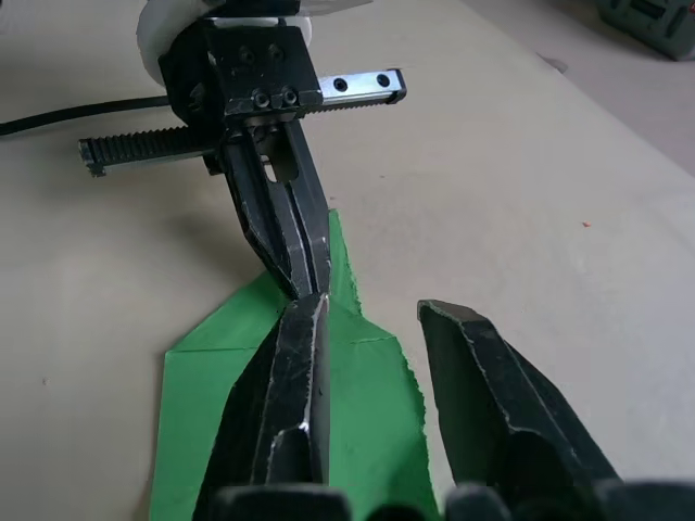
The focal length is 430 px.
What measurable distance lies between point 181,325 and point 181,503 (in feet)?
0.190

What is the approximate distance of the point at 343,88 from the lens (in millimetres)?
160

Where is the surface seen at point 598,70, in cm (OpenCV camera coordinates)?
(19.7, -14.7, 32.8)

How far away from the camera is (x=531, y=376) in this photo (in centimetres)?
6.7

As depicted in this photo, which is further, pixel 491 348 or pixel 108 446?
pixel 108 446

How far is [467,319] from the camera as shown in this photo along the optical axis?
0.081 meters

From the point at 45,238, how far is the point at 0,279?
0.022 meters

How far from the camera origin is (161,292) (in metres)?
0.159

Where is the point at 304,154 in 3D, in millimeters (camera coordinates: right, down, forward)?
(-17, -40, 164)

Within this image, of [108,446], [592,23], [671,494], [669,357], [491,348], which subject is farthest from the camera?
[592,23]

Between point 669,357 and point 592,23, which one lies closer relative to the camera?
point 669,357

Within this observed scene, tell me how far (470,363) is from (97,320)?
0.134m

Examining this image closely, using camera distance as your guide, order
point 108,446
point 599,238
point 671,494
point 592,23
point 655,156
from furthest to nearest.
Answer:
point 592,23 > point 655,156 > point 599,238 > point 108,446 > point 671,494

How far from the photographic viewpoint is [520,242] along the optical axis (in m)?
0.193

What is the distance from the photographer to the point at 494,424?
0.063 m

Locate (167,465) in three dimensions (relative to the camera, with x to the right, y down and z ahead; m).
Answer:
(-0.052, 0.060, 0.123)

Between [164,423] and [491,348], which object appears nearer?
[491,348]

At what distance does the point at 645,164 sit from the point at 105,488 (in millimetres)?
300

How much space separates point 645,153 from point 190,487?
293mm

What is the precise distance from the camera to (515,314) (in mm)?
166

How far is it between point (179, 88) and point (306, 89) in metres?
0.046

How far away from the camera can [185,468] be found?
0.401 ft

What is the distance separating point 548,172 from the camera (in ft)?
0.761
